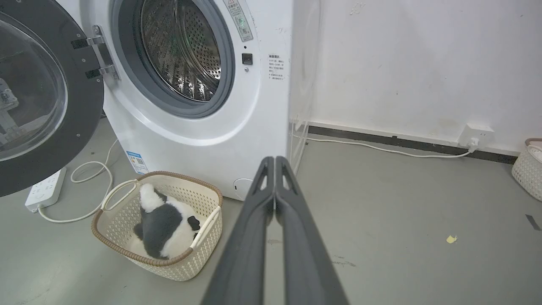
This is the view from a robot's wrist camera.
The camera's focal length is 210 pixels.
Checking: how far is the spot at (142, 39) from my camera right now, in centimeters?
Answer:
56.8 centimeters
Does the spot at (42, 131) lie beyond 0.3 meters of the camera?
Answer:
yes
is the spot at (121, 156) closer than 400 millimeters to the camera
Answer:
no
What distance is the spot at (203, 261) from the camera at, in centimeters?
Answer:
52.4 centimeters
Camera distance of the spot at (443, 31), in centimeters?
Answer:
69.0 centimeters
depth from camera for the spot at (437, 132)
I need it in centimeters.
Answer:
88.4 centimeters
